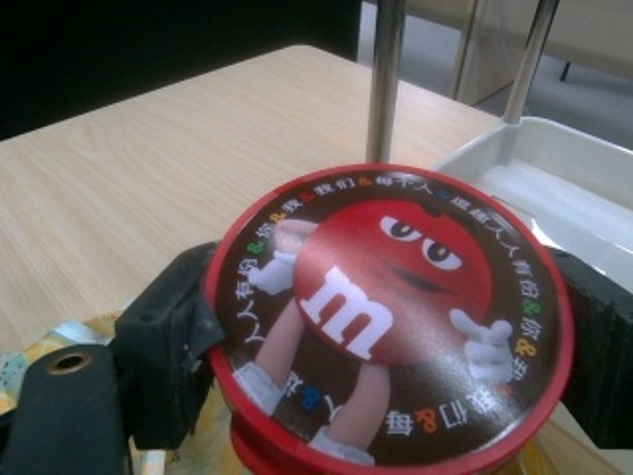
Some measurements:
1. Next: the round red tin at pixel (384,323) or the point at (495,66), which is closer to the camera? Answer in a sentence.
Of the round red tin at pixel (384,323) and the point at (495,66), the shallower in depth is the round red tin at pixel (384,323).
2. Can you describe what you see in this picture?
A black gripper is around a round red container whose lid shows a red M&M's character ringed by Chinese writing, with a light wood-grain table, metal posts and a white tray behind it.
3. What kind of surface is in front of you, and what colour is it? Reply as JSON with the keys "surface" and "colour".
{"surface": "table with a wood-grain top", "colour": "light beige"}
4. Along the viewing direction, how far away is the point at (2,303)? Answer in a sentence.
The camera's distance to the point at (2,303) comes out to 30.0 cm.
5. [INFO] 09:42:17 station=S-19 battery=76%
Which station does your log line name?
Station S-19
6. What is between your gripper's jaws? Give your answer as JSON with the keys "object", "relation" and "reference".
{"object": "round red container with a cartoon character on its lid", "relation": "between", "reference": "the black gripper jaws"}
